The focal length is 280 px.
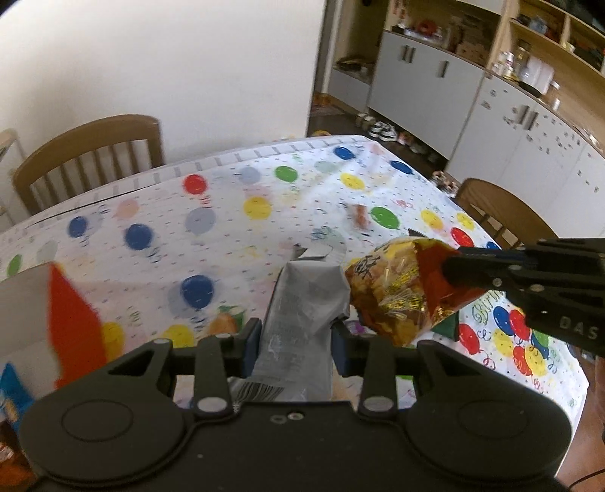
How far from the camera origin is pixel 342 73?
7.747 feet

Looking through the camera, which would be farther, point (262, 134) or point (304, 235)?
point (262, 134)

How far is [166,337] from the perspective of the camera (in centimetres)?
26.3

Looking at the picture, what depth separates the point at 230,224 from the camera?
14.69 inches

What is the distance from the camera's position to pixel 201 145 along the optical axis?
107.8cm

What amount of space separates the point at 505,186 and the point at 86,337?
211.9 centimetres

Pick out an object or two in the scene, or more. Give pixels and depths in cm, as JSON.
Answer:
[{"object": "balloon-print desk", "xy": [265, 182], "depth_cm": 44.3}]

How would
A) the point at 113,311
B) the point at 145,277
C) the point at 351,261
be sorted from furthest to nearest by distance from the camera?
the point at 351,261
the point at 145,277
the point at 113,311

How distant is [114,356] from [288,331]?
22.8 centimetres

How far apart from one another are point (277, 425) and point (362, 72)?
2.836m

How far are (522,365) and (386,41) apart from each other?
249.6 centimetres

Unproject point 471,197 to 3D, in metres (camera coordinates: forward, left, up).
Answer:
(0.555, -0.405, 0.140)

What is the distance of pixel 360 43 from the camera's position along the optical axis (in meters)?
2.271

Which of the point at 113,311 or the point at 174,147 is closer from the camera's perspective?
the point at 113,311

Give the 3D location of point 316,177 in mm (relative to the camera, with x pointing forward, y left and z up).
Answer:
(465, -32, 136)

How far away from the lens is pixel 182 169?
442mm

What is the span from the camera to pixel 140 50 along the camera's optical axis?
650 mm

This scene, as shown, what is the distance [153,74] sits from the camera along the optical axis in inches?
29.42
